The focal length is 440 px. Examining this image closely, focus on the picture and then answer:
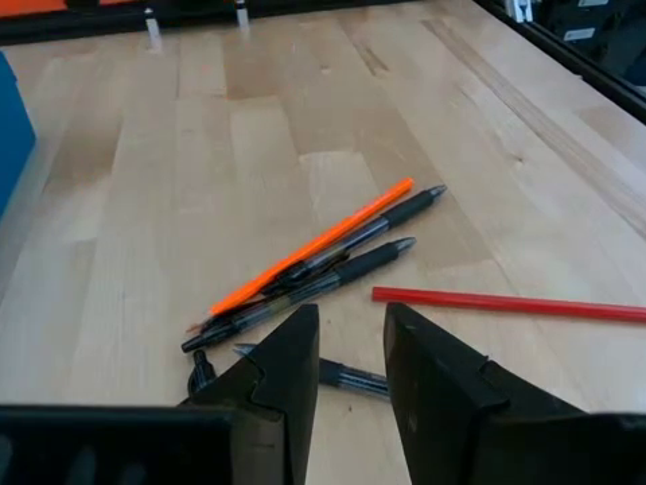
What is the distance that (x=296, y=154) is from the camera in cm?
33.2

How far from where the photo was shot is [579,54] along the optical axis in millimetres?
441

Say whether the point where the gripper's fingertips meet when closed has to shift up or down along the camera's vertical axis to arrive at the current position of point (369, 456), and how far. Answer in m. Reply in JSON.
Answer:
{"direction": "down", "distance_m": 0.068}

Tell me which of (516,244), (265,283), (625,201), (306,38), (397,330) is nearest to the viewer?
(397,330)

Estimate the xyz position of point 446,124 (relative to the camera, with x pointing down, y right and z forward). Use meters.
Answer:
(-0.096, 0.100, 0.358)

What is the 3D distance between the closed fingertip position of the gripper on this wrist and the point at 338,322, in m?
0.118

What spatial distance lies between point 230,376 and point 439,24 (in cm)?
54.2

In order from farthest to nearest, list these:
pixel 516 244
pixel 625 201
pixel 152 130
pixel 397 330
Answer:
pixel 152 130
pixel 625 201
pixel 516 244
pixel 397 330

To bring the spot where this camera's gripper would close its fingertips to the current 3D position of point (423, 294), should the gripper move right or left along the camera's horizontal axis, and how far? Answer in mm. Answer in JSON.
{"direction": "right", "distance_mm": 46}

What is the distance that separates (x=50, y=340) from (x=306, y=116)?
0.828ft

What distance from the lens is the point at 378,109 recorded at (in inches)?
14.81

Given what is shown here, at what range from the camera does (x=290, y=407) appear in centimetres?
5.8

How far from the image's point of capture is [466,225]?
27.5cm

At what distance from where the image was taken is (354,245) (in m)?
0.259

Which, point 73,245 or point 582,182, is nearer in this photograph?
point 73,245

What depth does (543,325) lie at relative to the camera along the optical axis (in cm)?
22.3

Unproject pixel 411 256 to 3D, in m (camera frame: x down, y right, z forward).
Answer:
(0.008, 0.052, 0.257)

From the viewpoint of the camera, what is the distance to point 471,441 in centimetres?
6.1

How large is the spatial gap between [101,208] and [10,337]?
0.103m

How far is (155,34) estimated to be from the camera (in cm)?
50.2

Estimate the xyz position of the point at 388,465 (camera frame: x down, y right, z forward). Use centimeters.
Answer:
(9.1, 2.7, 17.7)

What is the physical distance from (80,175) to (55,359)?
0.159m

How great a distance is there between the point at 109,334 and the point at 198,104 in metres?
0.241

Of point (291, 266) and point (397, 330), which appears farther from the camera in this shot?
point (291, 266)

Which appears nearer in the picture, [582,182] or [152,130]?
[582,182]

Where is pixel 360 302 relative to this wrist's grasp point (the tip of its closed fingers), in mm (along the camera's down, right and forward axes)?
(12, 12, 125)

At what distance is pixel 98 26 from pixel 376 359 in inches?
20.62
